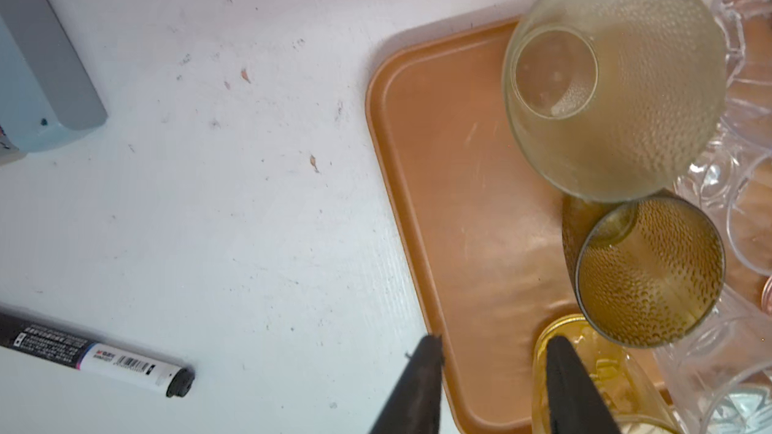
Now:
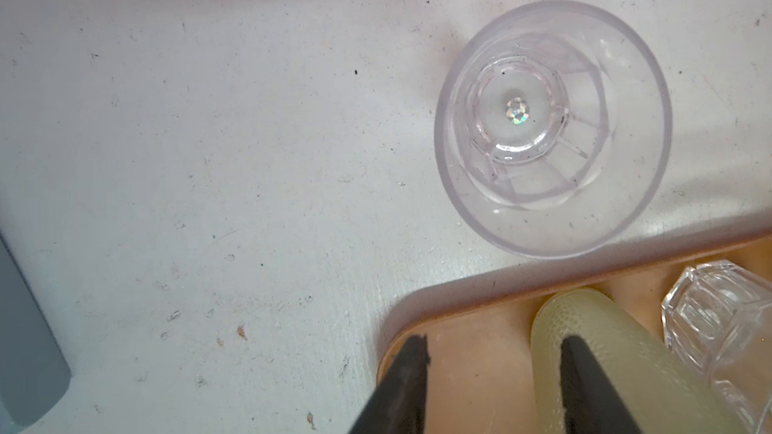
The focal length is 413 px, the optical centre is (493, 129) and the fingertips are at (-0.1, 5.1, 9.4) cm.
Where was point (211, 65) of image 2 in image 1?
out of view
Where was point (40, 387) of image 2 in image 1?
[80, 107]
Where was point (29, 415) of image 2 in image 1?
[74, 123]
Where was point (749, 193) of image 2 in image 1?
out of view
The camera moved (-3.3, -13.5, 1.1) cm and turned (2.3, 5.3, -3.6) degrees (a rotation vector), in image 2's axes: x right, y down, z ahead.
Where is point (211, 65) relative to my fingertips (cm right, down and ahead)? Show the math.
Match in image 1: out of view, so can't triangulate
Depth by eye: about 20.4 cm
Right of the camera: about -14.0 cm
Down from the camera: about -3.0 cm
From the fingertips = (right, down, depth) - fingertips = (-14.0, -3.0, 20.4) - (-0.1, 5.1, 9.4) = (-13.9, -8.1, 11.0) cm
Between the fingers? no
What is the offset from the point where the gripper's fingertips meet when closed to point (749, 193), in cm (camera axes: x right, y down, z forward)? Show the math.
Match in image 1: out of view, so can't triangulate
Depth by eye: about 25.3 cm
Right of the camera: about 15.7 cm
Down from the camera: about 3.7 cm
From the fingertips = (right, down, depth) - fingertips = (15.7, 3.7, 25.3) - (-0.1, 5.1, 9.4) = (15.8, -1.4, 15.9) cm
Between the fingers? no
